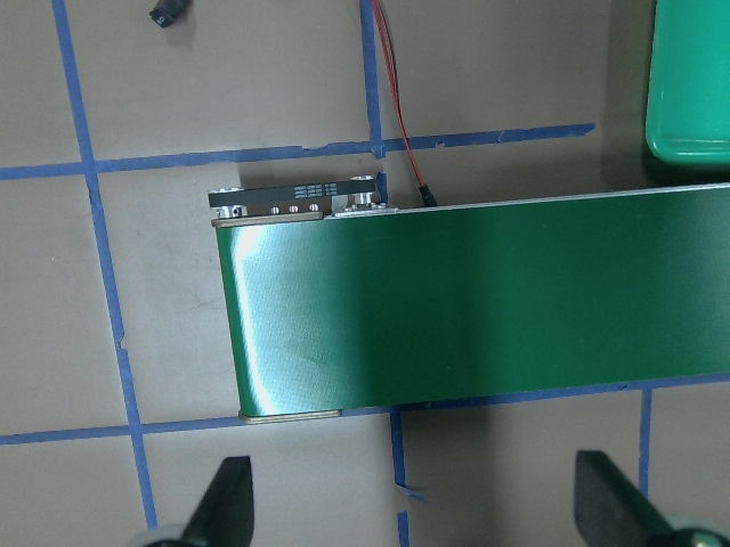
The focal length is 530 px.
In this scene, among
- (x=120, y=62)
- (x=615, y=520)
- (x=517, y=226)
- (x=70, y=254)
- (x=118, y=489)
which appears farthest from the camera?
(x=118, y=489)

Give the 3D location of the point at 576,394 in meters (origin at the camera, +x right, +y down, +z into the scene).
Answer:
(0.195, 0.112, 0.496)

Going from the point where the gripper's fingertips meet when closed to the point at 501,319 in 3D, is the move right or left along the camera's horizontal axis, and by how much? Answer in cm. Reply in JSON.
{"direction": "right", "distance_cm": 8.9}

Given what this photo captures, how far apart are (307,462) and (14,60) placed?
0.42 m

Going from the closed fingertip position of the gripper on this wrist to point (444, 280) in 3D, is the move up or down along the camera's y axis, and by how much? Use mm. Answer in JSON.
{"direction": "up", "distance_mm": 54}

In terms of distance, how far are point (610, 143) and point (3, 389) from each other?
1.886ft

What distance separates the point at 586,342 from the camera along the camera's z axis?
1.345ft

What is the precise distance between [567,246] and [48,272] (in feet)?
1.40

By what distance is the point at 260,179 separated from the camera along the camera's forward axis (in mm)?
443

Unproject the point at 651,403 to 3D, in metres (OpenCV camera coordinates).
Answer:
(0.270, 0.122, 0.502)

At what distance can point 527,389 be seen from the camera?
41.6cm

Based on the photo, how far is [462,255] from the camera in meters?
0.39

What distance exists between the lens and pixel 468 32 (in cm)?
42.5

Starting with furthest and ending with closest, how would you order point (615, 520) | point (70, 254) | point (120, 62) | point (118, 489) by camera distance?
point (118, 489)
point (70, 254)
point (120, 62)
point (615, 520)

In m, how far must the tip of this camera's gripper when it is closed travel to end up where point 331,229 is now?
0.24

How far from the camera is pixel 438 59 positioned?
42.9cm

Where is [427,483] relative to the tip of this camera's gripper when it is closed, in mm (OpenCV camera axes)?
(44, 143, 350)

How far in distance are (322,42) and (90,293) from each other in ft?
0.95

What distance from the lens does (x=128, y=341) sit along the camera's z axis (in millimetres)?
468

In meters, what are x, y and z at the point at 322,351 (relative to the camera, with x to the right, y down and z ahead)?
(-0.035, 0.058, 0.401)

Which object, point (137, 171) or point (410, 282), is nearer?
point (410, 282)

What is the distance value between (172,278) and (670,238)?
402mm

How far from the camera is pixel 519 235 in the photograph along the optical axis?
39.0 cm

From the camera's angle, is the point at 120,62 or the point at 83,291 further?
the point at 83,291

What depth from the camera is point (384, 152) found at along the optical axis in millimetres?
443

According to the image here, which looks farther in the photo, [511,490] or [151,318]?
[511,490]
